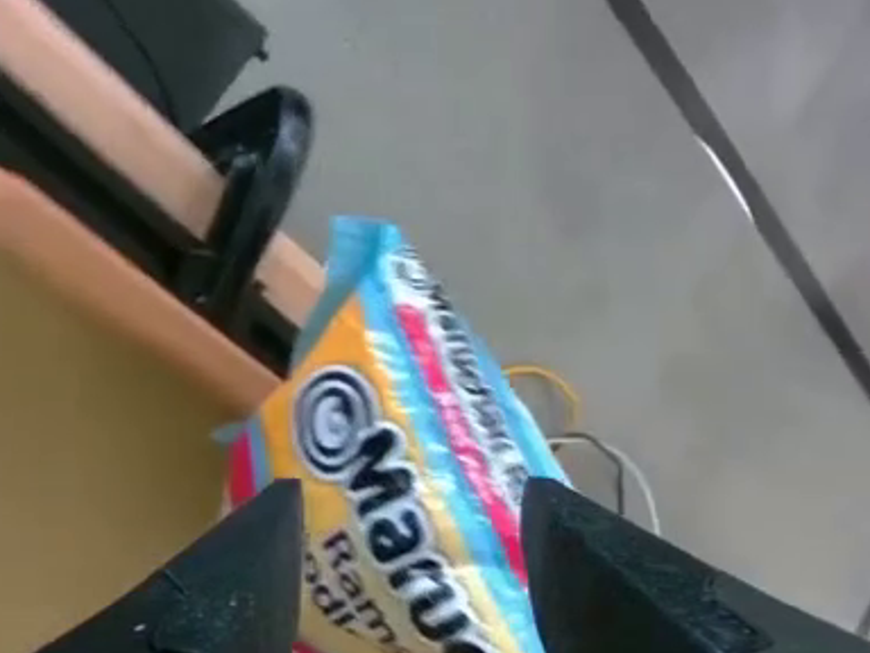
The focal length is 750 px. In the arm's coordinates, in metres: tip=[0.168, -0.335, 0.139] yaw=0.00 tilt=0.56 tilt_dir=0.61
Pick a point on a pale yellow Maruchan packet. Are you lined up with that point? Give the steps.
Pale yellow Maruchan packet: at (411, 522)
Spot straight below the gripper: (188, 435)
Offset right in the image ≈ 0.022 m
Offset up in the image ≈ -0.010 m
Image right, in the arm's axes = (cos(yaw), sin(yaw)) = (cos(0.00), sin(0.00)) = (1.000, 0.000)
Image up, in the arm's axes = (-sin(yaw), cos(yaw)) = (0.000, 1.000)
Move = offset right × image right + offset up × image up = 0.022 × (1.000, 0.000) + (-0.010) × (0.000, 1.000) = (0.022, -0.010) m
Goal = tip + move = (0.168, -0.335) + (0.022, -0.010) = (0.190, -0.345) m
Length of the move = √(0.022² + (-0.010)²) = 0.024 m
Lined up (within 0.02 m)? 0.024 ≥ 0.02, so no
